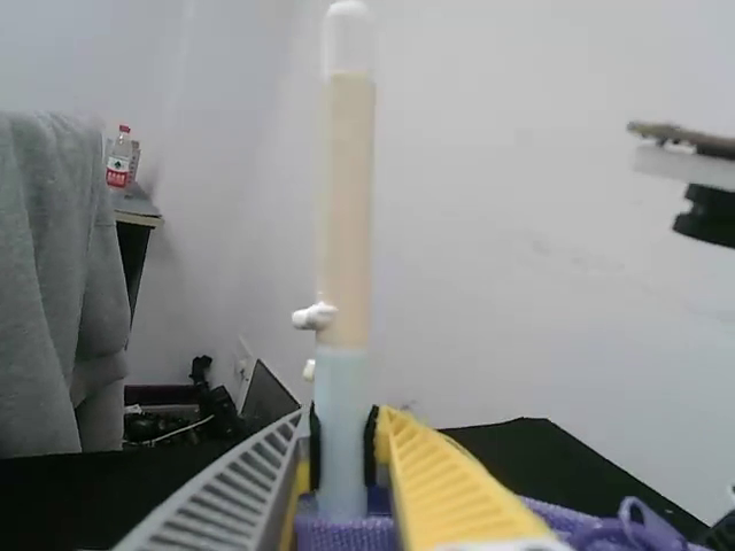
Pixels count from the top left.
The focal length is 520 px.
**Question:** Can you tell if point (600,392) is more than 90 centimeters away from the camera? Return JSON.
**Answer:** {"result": false}

